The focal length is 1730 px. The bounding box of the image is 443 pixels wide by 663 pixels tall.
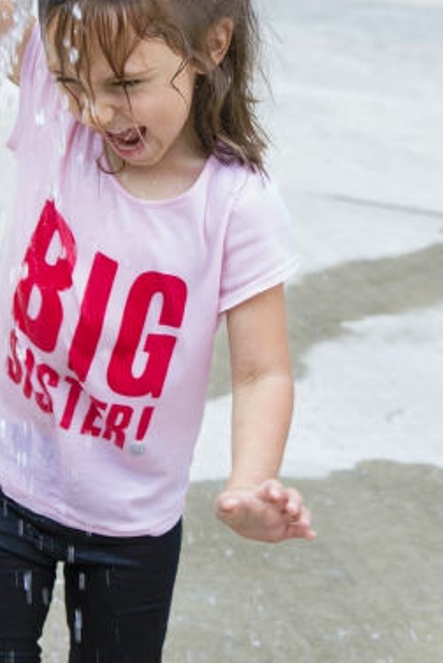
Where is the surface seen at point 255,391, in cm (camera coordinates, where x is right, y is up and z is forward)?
(4, -6, 186)

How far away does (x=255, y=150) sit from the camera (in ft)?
6.23

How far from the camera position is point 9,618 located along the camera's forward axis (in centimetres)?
186

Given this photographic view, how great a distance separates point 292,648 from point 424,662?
0.20m

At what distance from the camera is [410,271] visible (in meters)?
3.89

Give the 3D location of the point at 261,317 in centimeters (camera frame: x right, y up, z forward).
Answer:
(4, 2, 186)

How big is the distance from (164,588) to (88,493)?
5.9 inches

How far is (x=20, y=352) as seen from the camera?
1902mm

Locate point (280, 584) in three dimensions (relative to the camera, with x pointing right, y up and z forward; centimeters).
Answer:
(9, -41, 278)

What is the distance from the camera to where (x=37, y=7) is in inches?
71.3

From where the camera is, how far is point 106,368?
1856 millimetres

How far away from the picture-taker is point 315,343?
11.6ft

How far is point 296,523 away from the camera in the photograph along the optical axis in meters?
1.68

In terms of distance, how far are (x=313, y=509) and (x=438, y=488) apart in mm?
244

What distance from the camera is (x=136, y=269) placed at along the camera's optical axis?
6.02 ft
